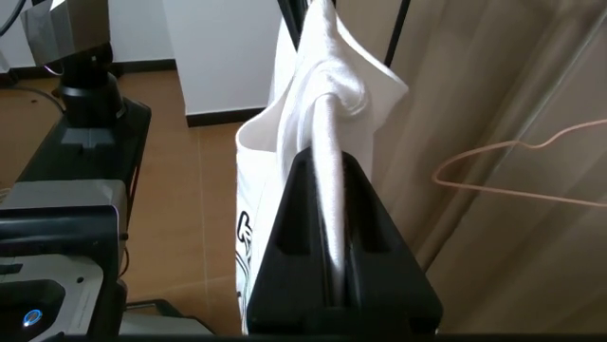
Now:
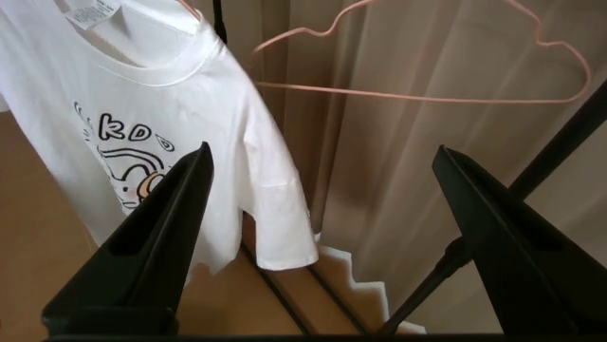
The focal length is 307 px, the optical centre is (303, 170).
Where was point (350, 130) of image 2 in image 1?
[483, 206]
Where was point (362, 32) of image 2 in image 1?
[531, 118]
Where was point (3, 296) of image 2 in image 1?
[136, 246]
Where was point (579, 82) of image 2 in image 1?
out of view
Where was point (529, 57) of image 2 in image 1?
out of view
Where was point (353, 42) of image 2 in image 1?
[515, 124]
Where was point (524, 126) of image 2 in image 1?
out of view
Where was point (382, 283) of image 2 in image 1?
out of view
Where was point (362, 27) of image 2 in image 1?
[533, 113]
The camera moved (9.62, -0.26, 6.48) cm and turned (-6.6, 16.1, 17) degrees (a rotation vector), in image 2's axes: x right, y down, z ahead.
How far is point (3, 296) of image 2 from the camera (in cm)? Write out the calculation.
In image 1: (136, 246)
Lens distortion: too large to triangulate
Depth by eye ≈ 103.8 cm
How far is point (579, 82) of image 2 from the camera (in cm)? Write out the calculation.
In image 1: out of view, so can't triangulate
Depth by eye ≈ 39.6 cm
